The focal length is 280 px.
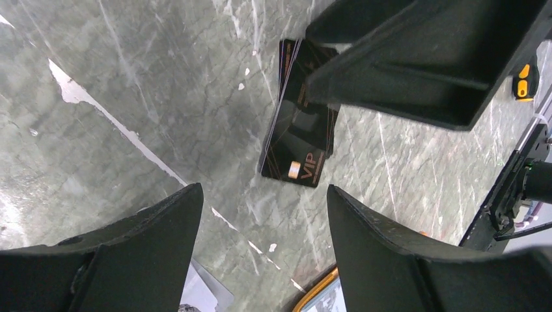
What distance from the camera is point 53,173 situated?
0.14m

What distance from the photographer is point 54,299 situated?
54mm

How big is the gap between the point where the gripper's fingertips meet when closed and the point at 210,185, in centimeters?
4.9

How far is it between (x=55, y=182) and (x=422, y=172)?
320mm

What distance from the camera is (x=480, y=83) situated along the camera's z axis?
0.402 ft

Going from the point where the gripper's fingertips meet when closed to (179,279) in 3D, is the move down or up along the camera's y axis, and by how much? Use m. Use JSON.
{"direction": "down", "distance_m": 0.033}

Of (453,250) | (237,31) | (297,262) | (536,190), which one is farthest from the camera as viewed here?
(536,190)

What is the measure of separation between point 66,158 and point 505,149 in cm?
53.1

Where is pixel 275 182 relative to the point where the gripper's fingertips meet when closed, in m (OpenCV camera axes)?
(0.006, 0.001, 0.059)

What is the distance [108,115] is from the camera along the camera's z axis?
0.15 m

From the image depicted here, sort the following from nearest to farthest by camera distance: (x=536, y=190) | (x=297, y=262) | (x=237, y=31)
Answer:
(x=237, y=31) < (x=297, y=262) < (x=536, y=190)

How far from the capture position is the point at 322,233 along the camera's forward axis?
0.795ft

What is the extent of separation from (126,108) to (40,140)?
0.135ft

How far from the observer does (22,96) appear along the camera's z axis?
0.419 ft

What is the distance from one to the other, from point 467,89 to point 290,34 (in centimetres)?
11.6

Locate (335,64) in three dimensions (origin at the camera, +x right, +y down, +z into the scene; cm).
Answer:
(2.9, -4.5, 13.4)

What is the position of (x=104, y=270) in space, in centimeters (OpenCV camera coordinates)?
(-3.9, 2.6, 6.4)

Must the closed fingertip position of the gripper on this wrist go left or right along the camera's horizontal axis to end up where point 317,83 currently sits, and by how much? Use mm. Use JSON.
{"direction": "right", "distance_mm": 27}

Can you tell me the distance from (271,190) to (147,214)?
0.12m

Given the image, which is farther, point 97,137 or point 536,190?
point 536,190

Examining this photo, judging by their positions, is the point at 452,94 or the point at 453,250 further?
the point at 452,94

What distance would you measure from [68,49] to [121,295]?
0.12 m

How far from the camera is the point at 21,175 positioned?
0.13 m

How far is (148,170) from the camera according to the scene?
0.528 feet

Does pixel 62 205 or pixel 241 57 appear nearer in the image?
pixel 62 205

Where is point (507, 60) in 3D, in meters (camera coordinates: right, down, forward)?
(0.093, -0.039, 0.111)

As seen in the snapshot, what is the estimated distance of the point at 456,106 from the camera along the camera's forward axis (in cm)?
13.6
